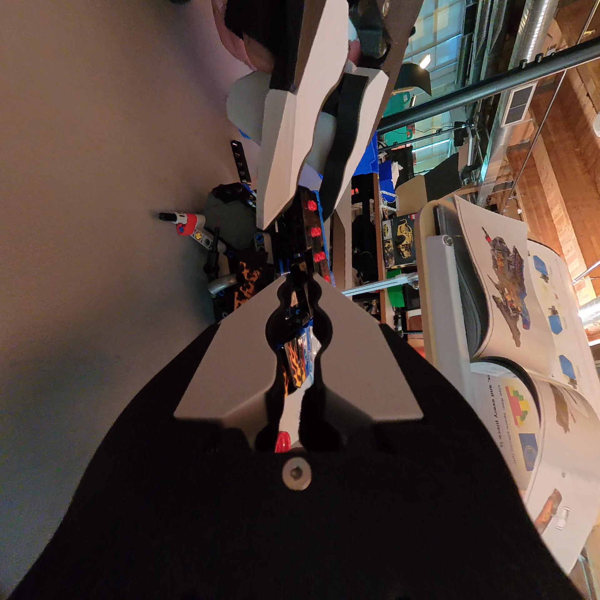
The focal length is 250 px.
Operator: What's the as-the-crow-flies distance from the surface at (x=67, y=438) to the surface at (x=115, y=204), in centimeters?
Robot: 11.6cm
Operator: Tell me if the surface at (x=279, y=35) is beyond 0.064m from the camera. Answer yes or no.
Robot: yes
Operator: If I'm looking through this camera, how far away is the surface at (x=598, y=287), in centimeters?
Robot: 343.1cm
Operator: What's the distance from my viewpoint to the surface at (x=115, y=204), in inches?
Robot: 5.4in
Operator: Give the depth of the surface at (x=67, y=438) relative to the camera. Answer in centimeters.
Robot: 11.0cm
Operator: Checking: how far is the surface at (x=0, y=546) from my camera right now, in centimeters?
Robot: 9.0cm
